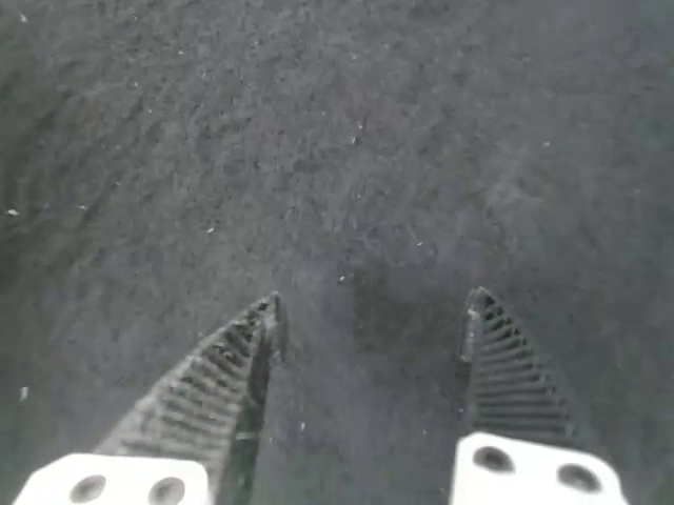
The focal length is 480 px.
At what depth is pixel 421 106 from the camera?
0.465 feet

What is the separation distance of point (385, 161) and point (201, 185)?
56 millimetres

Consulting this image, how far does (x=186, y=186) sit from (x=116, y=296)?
0.133 feet

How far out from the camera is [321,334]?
14.9cm

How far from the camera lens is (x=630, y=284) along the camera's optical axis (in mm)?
147

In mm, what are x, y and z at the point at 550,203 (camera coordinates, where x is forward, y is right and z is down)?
(144, 66, -13)

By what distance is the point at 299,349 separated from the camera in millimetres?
150

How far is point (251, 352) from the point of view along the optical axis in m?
0.104

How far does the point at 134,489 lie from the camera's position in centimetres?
7.1

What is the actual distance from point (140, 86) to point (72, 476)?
4.27 inches

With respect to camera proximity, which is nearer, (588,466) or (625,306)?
(588,466)

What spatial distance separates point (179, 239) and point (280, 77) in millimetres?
57

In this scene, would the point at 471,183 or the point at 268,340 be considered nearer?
the point at 268,340

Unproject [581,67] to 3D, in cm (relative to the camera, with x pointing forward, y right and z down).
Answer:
(14.1, 7.3, -5.2)

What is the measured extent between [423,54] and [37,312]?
0.141 meters

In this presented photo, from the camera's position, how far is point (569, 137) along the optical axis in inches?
5.61

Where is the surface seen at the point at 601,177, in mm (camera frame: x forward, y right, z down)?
(144, 81, -20)

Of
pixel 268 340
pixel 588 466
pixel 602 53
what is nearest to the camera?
pixel 588 466

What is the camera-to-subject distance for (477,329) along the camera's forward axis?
11.4cm

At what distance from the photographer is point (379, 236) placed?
0.146 meters

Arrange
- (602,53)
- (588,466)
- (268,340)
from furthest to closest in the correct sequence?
(602,53) → (268,340) → (588,466)

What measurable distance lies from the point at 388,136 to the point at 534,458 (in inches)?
3.76

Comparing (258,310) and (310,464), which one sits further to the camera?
(310,464)
